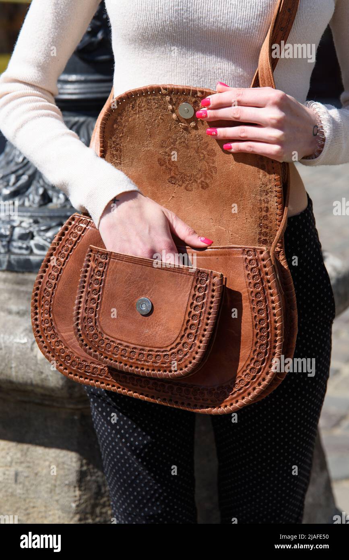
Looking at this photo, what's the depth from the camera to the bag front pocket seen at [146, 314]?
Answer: 96.0 centimeters.
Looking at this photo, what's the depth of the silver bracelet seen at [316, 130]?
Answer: 96.9 centimeters.
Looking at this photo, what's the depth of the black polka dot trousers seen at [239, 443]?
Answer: 107.1 centimeters.
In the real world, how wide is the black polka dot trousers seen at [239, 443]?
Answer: 35.1 centimeters.
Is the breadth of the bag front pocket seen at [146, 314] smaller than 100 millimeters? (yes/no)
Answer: No.
